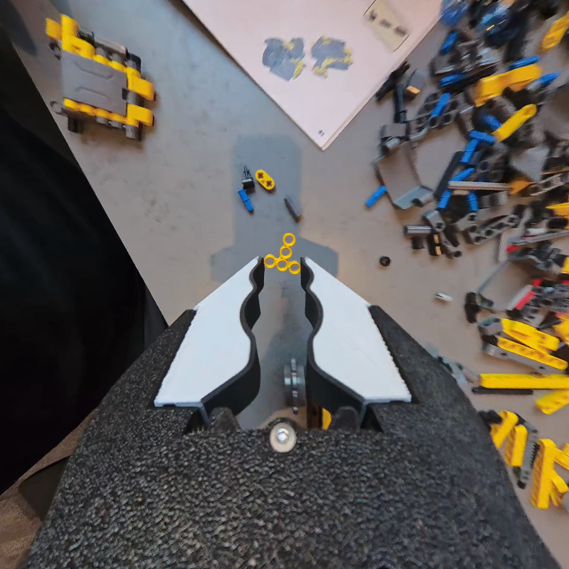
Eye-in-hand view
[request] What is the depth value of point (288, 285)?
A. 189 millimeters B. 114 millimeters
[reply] A.
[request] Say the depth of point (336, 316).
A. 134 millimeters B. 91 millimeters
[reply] B.
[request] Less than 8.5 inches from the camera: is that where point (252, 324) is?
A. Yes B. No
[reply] A.
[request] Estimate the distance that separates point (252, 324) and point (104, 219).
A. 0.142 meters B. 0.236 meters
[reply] B.
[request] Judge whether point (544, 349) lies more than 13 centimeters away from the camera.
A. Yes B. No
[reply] A.
